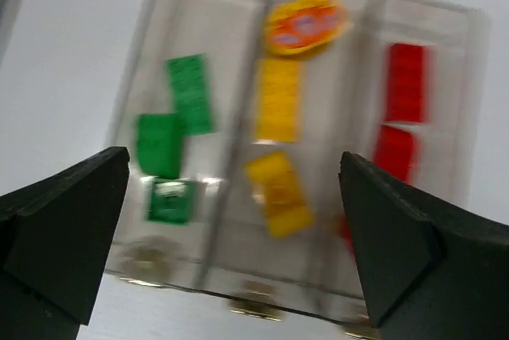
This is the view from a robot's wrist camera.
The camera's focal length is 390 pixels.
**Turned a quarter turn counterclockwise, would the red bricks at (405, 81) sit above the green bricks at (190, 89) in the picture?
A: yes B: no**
A

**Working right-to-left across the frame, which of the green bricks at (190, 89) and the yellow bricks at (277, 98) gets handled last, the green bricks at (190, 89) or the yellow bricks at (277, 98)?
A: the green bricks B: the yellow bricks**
A

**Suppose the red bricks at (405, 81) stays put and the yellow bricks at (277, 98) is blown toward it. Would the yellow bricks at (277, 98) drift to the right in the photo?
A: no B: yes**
B

